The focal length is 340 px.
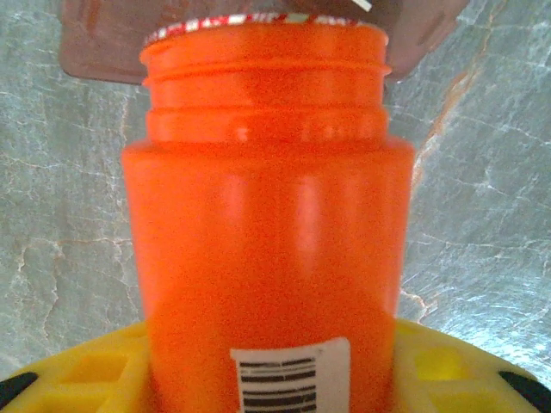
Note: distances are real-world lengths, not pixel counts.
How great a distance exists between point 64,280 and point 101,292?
0.022m

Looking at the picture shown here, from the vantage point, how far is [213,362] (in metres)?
0.058

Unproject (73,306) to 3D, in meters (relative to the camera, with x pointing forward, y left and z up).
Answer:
(0.205, 0.121, -0.061)

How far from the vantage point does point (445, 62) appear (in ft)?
0.327

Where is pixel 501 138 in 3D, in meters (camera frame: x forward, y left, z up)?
(0.109, -0.075, 0.022)

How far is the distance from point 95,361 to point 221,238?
0.042m

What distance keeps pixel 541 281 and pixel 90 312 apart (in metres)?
0.234

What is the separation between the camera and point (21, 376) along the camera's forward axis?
6.1 centimetres

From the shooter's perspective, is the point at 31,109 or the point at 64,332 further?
the point at 64,332

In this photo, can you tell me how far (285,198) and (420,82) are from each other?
7.9 centimetres

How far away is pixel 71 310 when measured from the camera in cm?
20.8

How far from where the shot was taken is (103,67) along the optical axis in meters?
0.115

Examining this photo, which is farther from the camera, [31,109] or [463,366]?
[31,109]

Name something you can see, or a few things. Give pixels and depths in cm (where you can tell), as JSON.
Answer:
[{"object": "barcode label", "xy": [288, 374], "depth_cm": 5.8}, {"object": "red-brown container", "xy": [95, 43]}, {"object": "orange bottle", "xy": [267, 249], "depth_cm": 5.1}]

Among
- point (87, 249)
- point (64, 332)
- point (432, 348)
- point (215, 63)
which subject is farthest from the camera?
point (64, 332)

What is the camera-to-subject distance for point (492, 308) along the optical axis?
0.495ft

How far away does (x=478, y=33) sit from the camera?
9.4 centimetres

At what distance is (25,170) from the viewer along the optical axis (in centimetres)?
15.0
